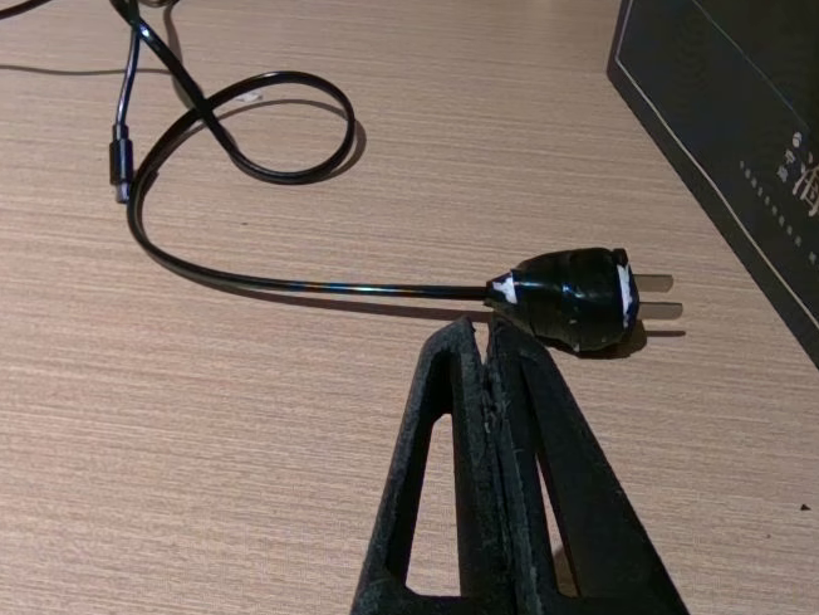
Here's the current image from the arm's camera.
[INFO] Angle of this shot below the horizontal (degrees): 43°
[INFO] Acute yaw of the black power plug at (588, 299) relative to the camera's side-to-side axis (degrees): 1°
